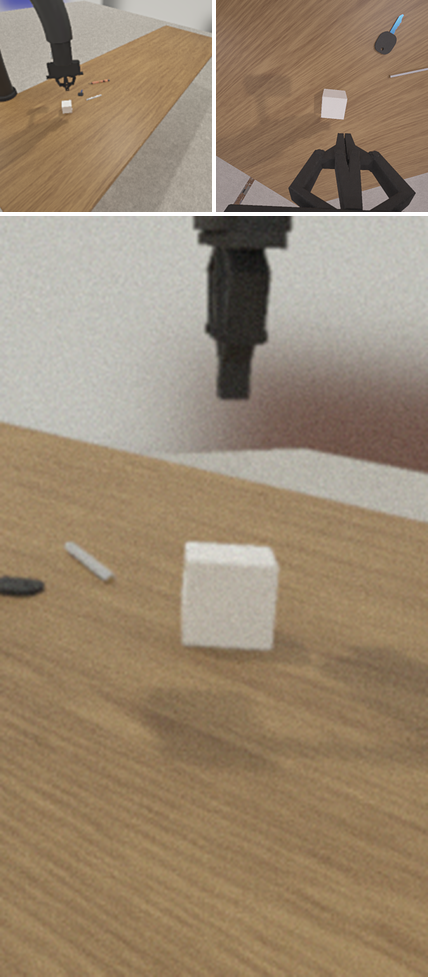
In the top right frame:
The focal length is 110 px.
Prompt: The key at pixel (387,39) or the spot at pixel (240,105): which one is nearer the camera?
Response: key at pixel (387,39)

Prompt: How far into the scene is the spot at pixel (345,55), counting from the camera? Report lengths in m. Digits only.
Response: 0.158

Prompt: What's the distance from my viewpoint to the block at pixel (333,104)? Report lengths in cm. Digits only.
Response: 15.7

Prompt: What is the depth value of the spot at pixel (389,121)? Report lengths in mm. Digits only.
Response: 202

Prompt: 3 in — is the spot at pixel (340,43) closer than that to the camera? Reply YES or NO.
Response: NO.

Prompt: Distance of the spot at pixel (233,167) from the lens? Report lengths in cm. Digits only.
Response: 153.4

